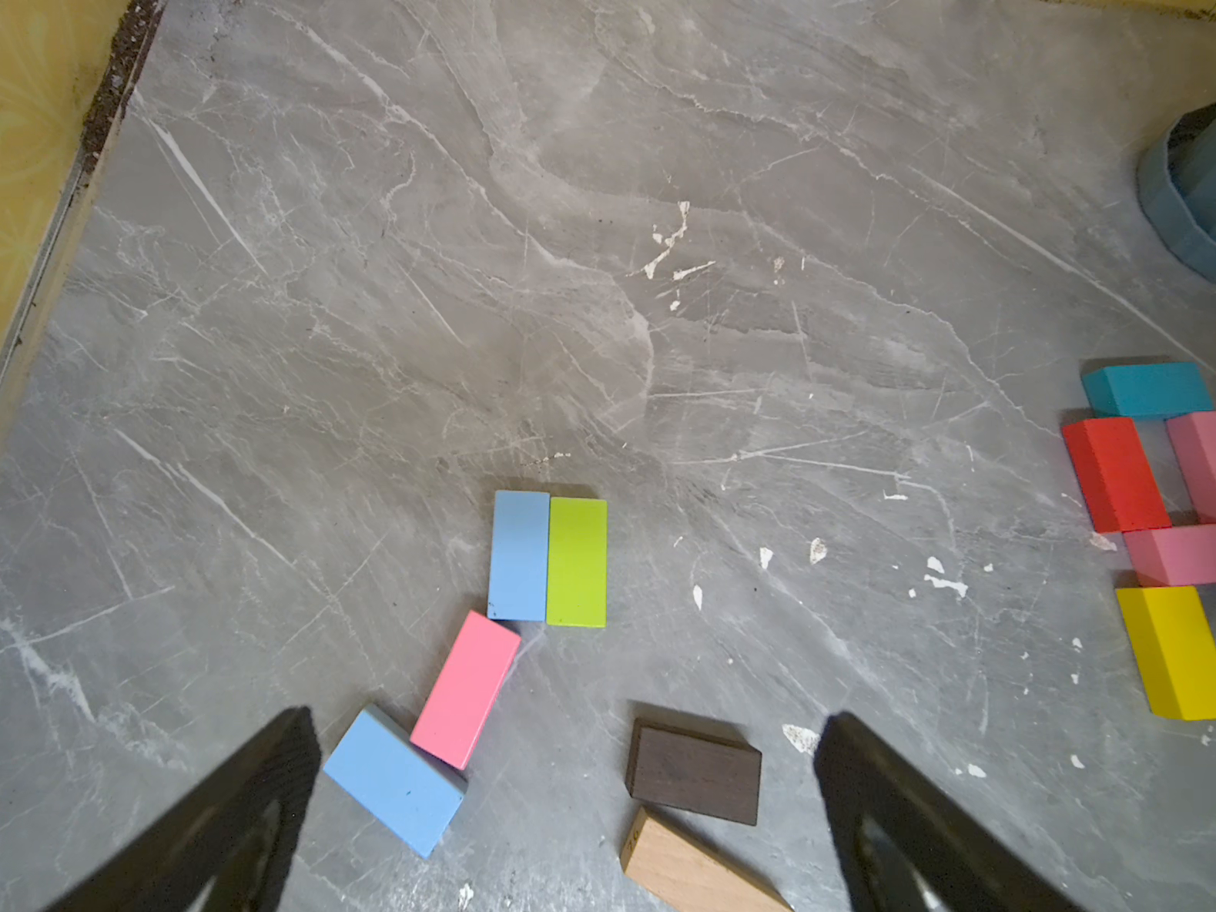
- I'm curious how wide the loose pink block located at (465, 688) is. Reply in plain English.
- Side to side, the width of the loose pink block located at (465, 688) is about 2.8 cm.
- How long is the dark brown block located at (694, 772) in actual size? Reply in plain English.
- Tip to tip, the dark brown block located at (694, 772) measures about 6.2 cm.
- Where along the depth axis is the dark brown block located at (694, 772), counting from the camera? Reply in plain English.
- The photo places the dark brown block located at (694, 772) at a depth of 24.1 cm.
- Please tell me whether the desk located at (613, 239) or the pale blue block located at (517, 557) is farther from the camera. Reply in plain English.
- Comparing how far the desk and the pale blue block located at (517, 557) are from the camera, the farther is the desk.
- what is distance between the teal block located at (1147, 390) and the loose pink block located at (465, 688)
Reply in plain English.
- The straight-line distance between the teal block located at (1147, 390) and the loose pink block located at (465, 688) is 42.2 cm.
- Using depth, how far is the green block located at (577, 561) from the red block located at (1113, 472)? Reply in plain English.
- Straight-line distance, the green block located at (577, 561) to the red block located at (1113, 472): 30.9 cm.
